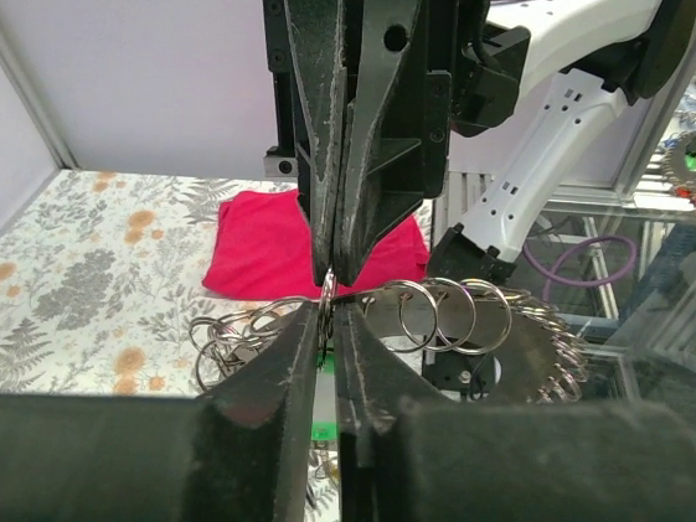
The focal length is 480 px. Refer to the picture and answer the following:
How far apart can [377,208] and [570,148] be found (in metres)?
0.375

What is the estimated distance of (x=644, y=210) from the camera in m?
0.770

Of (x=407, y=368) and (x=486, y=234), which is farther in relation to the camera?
(x=486, y=234)

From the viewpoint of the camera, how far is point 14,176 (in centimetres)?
83.5

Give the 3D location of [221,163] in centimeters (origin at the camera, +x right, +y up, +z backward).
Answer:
(-23.9, 18.5, -89.9)

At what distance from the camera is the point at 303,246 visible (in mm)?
715

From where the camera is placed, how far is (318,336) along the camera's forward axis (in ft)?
0.407

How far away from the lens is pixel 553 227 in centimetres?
78.9

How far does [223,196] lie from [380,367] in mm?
778

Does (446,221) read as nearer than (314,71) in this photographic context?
No

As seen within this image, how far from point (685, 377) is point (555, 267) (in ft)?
1.962

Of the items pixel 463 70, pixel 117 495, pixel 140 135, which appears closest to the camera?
pixel 117 495

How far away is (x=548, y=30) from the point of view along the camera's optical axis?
1.087ft

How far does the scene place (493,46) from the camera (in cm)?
29.5

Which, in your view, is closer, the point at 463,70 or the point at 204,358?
the point at 463,70

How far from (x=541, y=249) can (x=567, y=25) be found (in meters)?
0.464

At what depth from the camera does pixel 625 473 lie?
31mm

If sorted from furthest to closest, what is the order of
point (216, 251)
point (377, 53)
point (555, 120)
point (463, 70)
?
point (216, 251) > point (555, 120) > point (463, 70) > point (377, 53)

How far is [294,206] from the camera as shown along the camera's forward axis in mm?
774

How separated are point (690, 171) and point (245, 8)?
764mm

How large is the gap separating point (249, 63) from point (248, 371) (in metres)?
0.752

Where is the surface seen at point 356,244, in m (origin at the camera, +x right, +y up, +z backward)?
(0.002, 0.005, -0.139)

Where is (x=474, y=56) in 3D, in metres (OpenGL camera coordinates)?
(0.073, 0.118, -0.276)
